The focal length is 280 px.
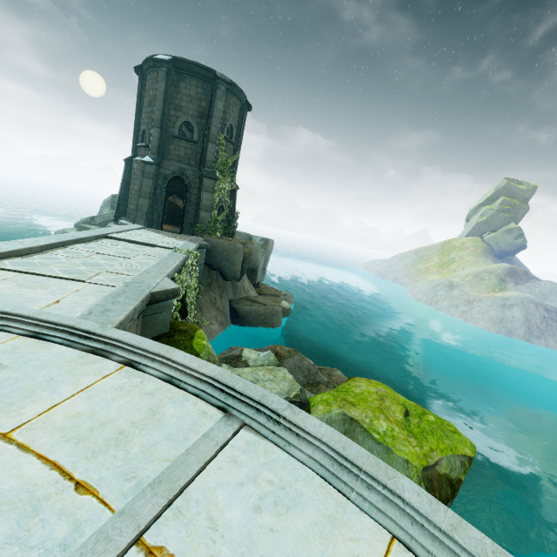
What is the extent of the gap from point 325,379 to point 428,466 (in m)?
5.79

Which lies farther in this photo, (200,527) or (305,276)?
(305,276)

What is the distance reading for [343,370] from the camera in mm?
30906

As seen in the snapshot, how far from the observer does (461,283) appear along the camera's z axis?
4106 centimetres

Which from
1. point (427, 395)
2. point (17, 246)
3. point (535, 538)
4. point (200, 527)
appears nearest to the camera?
point (200, 527)

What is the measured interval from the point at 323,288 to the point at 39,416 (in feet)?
199

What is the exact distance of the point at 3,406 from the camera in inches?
99.0

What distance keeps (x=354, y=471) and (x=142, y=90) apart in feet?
74.3

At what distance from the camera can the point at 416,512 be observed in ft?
7.17

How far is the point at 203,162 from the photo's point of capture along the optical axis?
1747cm

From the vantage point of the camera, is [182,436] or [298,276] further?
[298,276]

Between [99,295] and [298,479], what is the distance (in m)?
5.19

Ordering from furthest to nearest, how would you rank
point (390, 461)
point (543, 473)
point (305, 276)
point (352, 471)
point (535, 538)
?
point (305, 276), point (543, 473), point (535, 538), point (390, 461), point (352, 471)

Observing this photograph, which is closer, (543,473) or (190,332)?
(190,332)

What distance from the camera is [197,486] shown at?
7.12ft

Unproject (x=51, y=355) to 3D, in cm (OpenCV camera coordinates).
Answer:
(-273, 93, 335)

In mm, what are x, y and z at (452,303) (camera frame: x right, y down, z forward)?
(23476, 3354, 37656)

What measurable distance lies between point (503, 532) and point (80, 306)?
66.6 ft

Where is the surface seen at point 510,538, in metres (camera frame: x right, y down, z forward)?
(11.01, 12.33, 13.22)

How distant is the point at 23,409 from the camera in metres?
2.52

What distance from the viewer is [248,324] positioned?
18438mm

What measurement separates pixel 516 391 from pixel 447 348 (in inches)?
257

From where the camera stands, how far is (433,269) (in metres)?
54.5
